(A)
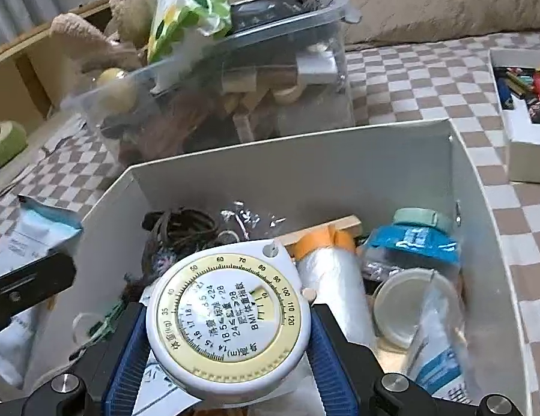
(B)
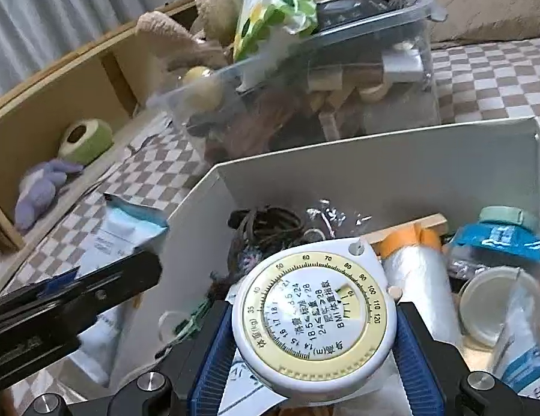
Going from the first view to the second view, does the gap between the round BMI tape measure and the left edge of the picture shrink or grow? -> grow
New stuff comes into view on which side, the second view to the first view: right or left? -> right
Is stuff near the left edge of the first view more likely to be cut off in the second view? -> no
